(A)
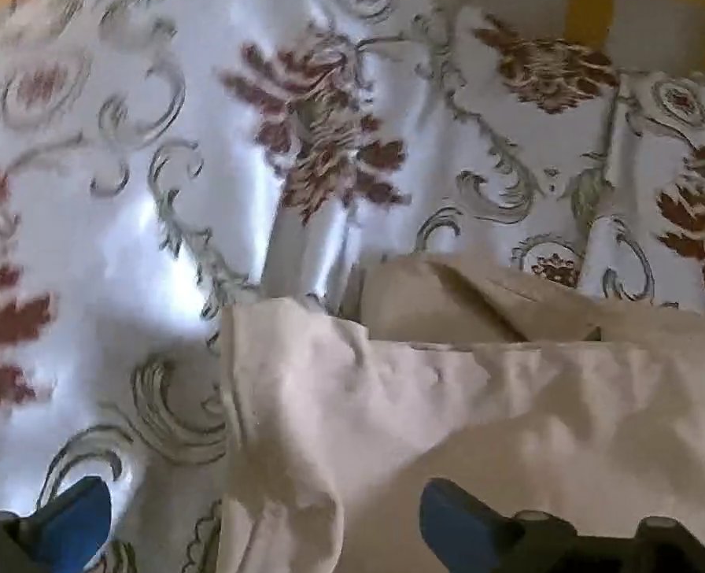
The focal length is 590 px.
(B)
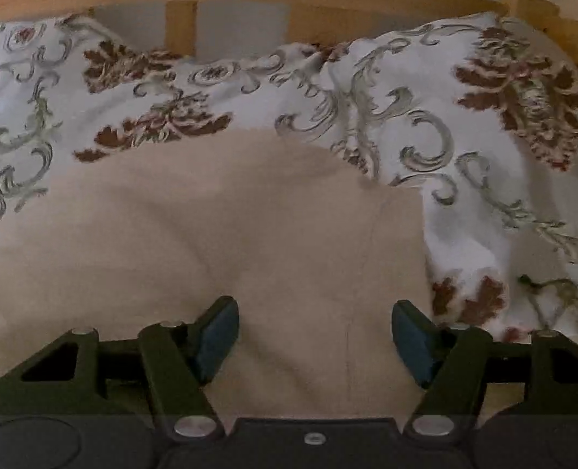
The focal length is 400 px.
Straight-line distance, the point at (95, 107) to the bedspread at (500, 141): 43.2 centimetres.
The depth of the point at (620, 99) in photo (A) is 51.3 centimetres.
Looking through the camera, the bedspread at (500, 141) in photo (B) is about 29.8 centimetres away.
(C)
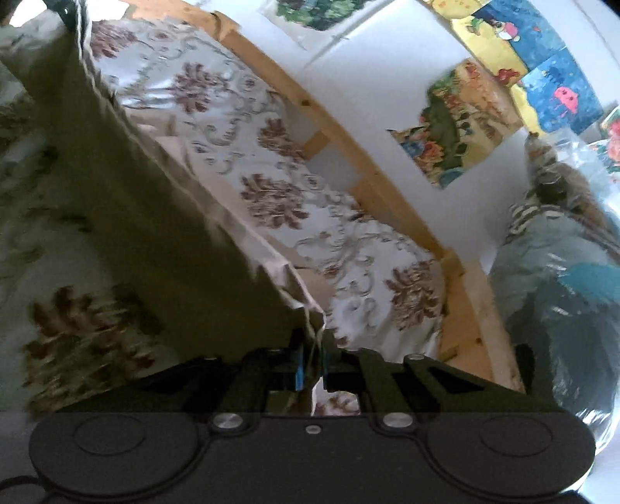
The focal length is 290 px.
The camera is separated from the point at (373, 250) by 66.0 centimetres.
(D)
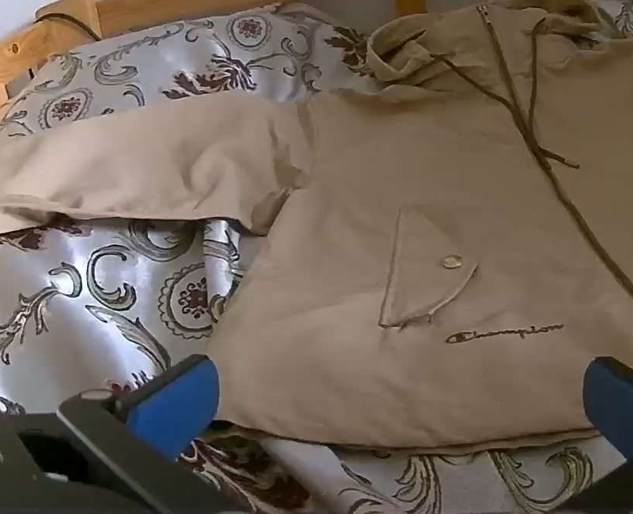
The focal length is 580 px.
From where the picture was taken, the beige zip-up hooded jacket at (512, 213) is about 48.5 centimetres away.
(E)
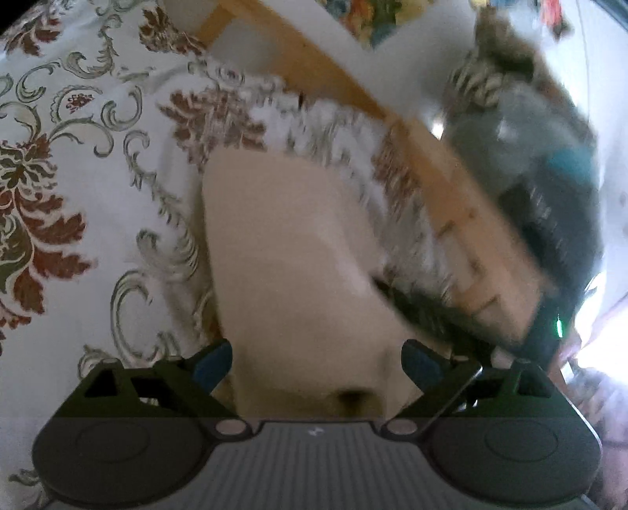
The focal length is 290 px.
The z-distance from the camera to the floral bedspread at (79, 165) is 16.3 centimetres.
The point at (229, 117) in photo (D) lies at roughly 61.1 centimetres from the camera.
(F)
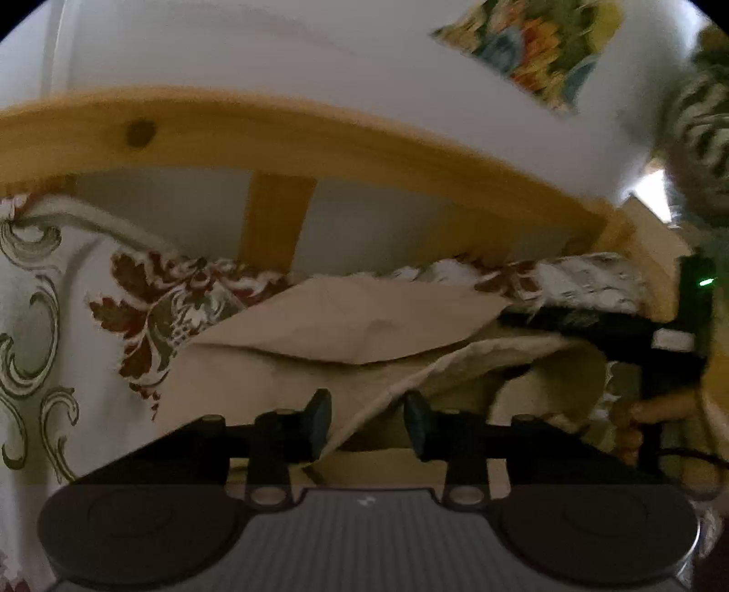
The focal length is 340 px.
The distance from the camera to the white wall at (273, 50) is 20.2 centimetres.
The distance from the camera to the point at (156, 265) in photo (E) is 18.9 centimetres.
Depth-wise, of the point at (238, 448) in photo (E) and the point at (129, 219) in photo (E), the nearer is the point at (238, 448) in photo (E).
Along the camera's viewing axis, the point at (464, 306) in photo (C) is 63.9 centimetres out.
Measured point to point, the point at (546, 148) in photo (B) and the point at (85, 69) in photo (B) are 59.7 centimetres apart.
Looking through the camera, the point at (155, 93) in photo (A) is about 33.8 centimetres away.
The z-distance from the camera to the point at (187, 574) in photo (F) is 3.4 centimetres.
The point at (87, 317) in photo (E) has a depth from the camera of 12.8 centimetres.
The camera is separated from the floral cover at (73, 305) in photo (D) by 36.2 centimetres.
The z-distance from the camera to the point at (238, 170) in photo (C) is 57.6 centimetres.
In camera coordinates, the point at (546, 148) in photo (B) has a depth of 29.8 centimetres.
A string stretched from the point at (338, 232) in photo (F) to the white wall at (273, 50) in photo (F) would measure 17.5 centimetres.
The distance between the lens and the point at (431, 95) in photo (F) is 28.1 centimetres.
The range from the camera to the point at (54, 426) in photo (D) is 8.4 centimetres.
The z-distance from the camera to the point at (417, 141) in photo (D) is 60.5 centimetres.
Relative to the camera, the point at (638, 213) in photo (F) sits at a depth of 43.3 centimetres.
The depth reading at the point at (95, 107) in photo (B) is 42.6 centimetres.
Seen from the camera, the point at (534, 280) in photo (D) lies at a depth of 40.6 centimetres.
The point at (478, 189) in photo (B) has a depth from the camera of 27.4 centimetres.
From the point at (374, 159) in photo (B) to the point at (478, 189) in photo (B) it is 9.1 centimetres.
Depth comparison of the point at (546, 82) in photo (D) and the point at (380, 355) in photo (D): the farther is the point at (546, 82) in photo (D).
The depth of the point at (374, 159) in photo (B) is 32.4 centimetres.
